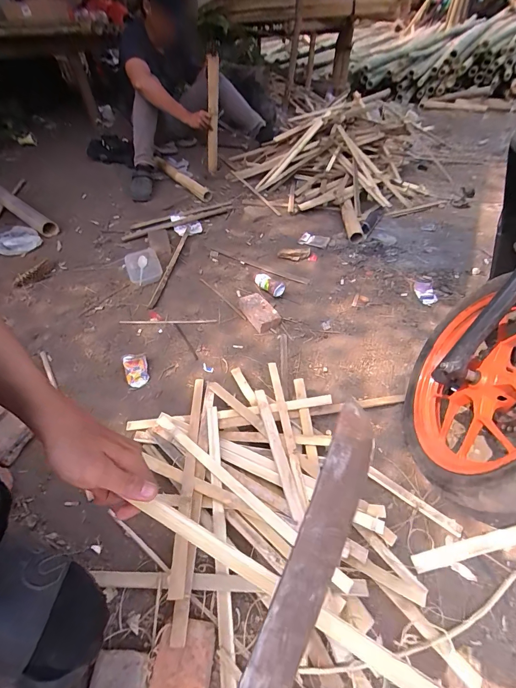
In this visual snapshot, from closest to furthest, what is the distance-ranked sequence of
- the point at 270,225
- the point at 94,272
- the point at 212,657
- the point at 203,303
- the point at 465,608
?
1. the point at 212,657
2. the point at 465,608
3. the point at 203,303
4. the point at 94,272
5. the point at 270,225

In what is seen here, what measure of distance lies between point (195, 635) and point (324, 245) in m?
1.338

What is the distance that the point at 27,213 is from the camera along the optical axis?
5.301 feet

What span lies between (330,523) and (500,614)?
0.623m

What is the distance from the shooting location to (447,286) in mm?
1253

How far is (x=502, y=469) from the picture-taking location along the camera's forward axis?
543 millimetres

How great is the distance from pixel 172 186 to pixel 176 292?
3.094ft

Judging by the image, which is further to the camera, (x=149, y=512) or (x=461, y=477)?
(x=461, y=477)

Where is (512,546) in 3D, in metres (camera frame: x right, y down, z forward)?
(0.514, 0.409, 0.679)

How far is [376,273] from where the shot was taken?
1.281m

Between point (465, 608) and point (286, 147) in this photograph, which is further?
point (286, 147)

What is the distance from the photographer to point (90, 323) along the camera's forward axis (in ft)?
3.776

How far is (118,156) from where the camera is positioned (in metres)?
2.092

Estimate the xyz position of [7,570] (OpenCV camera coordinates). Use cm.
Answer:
(-27.9, 25.2, 37.3)

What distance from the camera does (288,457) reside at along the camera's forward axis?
29.49 inches

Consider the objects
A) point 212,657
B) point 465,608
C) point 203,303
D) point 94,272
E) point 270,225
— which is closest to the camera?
point 212,657

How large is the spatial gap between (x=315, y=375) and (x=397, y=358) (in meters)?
0.266

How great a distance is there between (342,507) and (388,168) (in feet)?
7.194

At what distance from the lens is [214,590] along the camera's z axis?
60.9cm

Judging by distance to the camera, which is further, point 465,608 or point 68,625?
point 465,608

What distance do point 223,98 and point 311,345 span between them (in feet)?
6.634

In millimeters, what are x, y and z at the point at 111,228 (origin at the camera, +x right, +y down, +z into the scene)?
(-707, -556, 1620)

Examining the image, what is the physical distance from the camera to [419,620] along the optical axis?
0.589 metres
